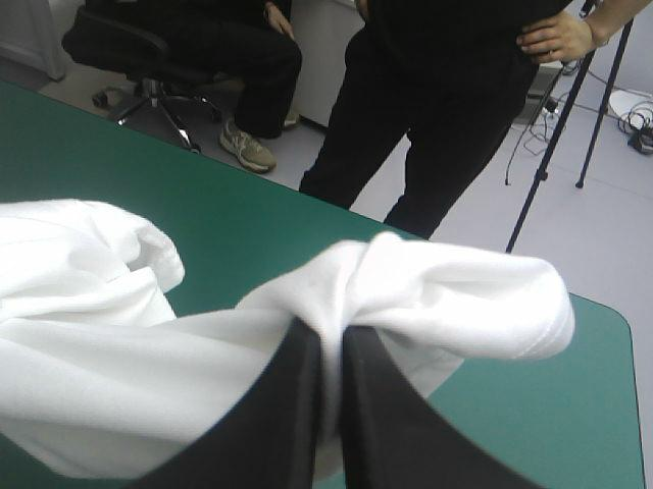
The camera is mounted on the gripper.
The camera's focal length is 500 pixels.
Point x=306, y=78 sits 2.1 meters from the camera.
Of point x=303, y=347 and point x=309, y=116, the one with the larger depth is point x=309, y=116.
The camera sees point x=533, y=149 at a depth of 2.4 meters.
The Euclidean distance from point x=491, y=72 to point x=533, y=149 measures 1.5 meters.
